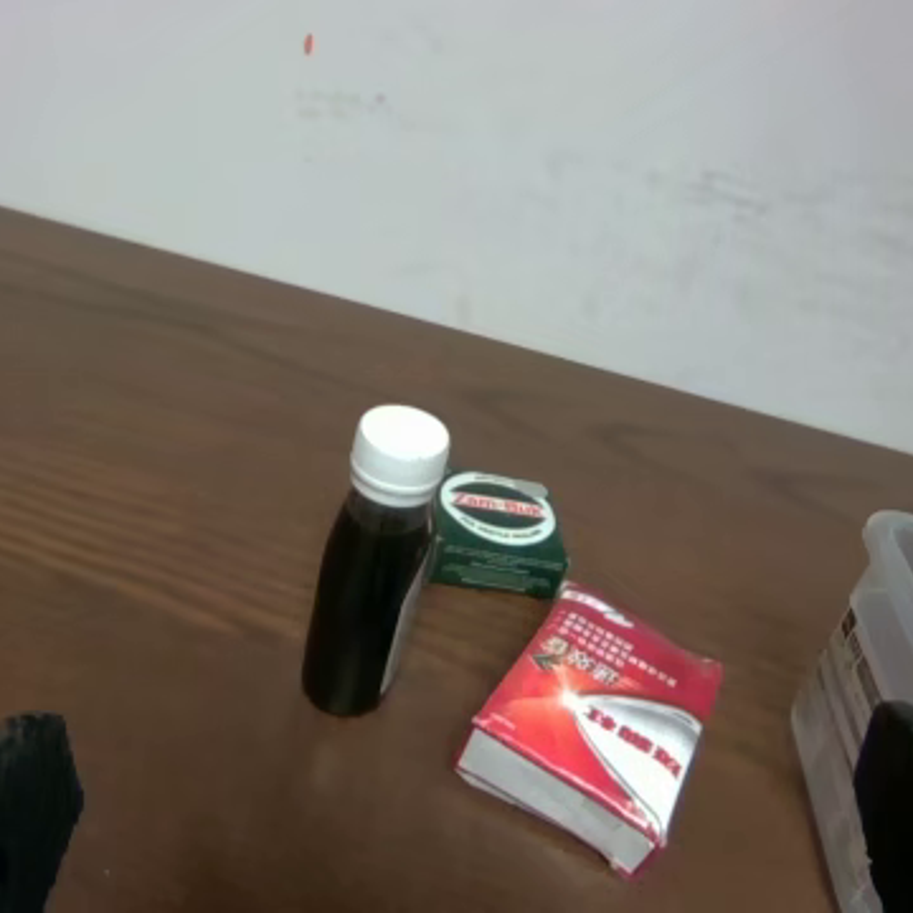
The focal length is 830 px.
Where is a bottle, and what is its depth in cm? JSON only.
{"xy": [371, 579], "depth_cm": 26.8}
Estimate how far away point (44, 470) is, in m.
0.381
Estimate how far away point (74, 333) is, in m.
0.495
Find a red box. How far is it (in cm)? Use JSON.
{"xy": [579, 749], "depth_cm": 26.8}
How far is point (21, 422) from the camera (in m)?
0.409
